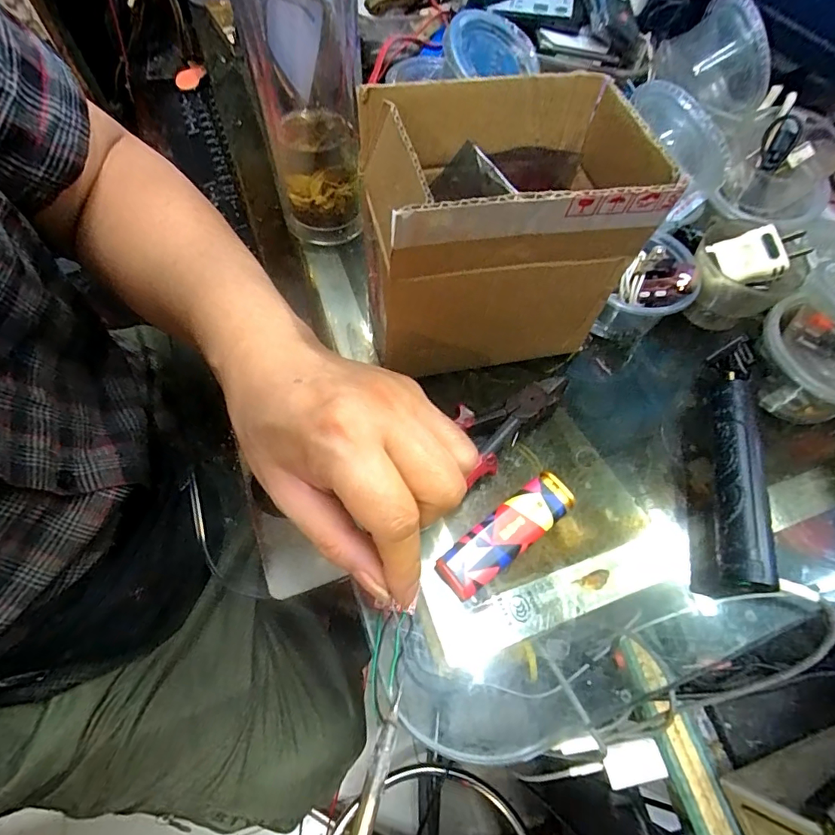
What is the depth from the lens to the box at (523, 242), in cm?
24.9
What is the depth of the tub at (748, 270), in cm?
30.3
